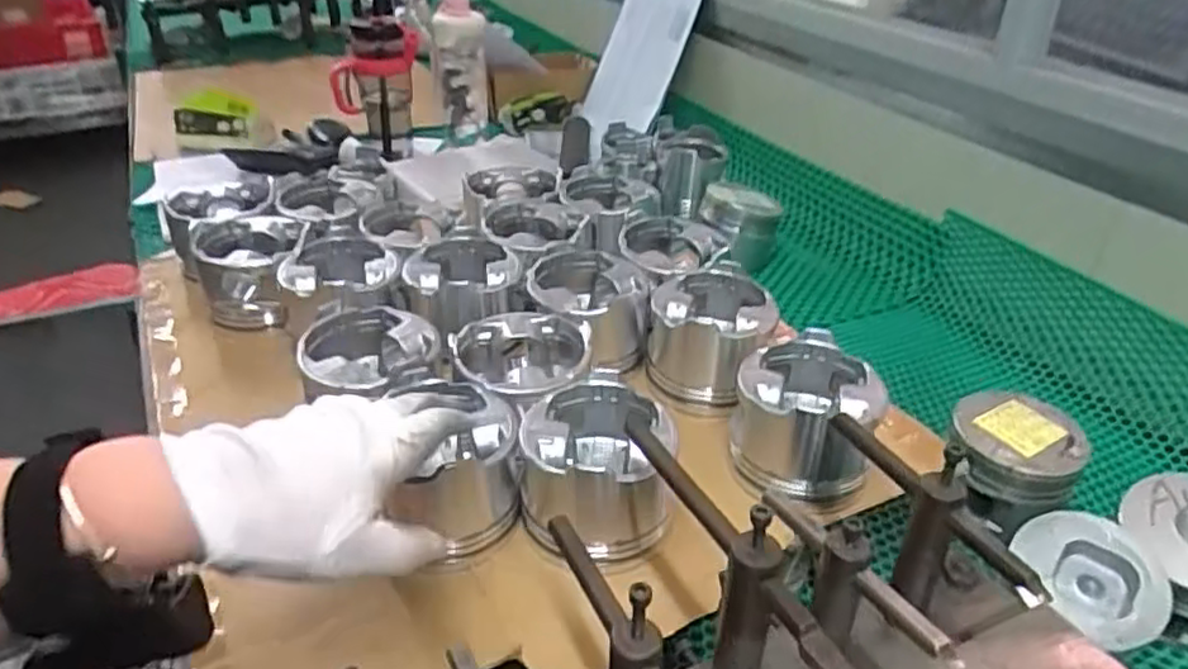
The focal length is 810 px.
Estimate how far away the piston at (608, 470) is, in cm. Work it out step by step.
Edge pixels: (600, 379), (601, 564)
Actual size ≈ 12.2 cm
Size in the image = √((601 - 600)² + (564 - 379)²) = 185 px
Distance from the camera = focal length · actual size / size in the image = 810 · 12.2 / 185 = 53.4 cm
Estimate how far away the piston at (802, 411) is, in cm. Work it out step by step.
Edge pixels: (809, 327), (809, 502)
Actual size ≈ 12.7 cm
Size in the image = 502 - 327 = 175 px
Distance from the camera = focal length · actual size / size in the image = 810 · 12.7 / 175 = 58.8 cm
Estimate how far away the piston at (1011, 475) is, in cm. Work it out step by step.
Edge pixels: (1008, 391), (1008, 541)
Actual size ≈ 12.4 cm
Size in the image = 541 - 391 = 150 px
Distance from the camera = focal length · actual size / size in the image = 810 · 12.4 / 150 = 67.0 cm
